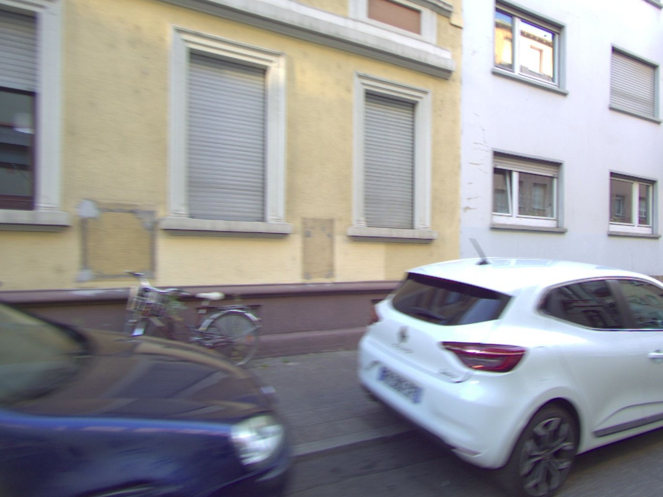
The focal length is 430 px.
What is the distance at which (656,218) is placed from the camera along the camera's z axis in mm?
10098

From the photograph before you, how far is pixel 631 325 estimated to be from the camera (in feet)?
10.1

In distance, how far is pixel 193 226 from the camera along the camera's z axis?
17.4 ft

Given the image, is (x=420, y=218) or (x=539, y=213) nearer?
(x=420, y=218)

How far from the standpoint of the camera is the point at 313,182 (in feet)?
20.0

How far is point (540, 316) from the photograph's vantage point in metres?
2.76

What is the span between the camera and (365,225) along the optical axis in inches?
249

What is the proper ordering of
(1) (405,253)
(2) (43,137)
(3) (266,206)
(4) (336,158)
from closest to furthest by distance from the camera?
(2) (43,137), (3) (266,206), (4) (336,158), (1) (405,253)

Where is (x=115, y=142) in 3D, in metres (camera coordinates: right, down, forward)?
(-2.41, -1.14, 5.06)

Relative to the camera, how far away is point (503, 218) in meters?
7.91

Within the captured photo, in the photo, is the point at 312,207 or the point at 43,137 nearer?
the point at 43,137

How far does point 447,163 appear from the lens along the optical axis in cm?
718

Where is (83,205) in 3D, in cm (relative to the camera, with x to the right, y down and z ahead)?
(-269, -45, 492)

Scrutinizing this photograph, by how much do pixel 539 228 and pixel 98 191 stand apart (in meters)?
7.41

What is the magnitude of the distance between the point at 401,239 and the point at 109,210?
3.98 metres

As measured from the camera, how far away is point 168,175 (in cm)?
526

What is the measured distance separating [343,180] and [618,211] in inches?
361

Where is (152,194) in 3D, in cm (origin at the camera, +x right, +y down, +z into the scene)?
(-208, -60, 525)

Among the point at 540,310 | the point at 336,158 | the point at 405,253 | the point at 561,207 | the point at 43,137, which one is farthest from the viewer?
the point at 561,207

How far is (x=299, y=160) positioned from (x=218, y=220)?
139 centimetres

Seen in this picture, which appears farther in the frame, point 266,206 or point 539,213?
point 539,213

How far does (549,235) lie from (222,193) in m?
6.30

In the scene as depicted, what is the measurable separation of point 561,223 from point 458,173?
2871 millimetres
